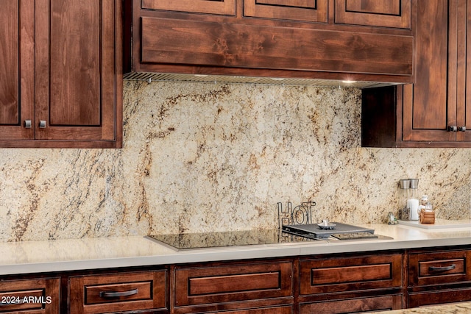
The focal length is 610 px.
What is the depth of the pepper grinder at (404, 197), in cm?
381.2
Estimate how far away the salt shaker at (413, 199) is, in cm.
378.9
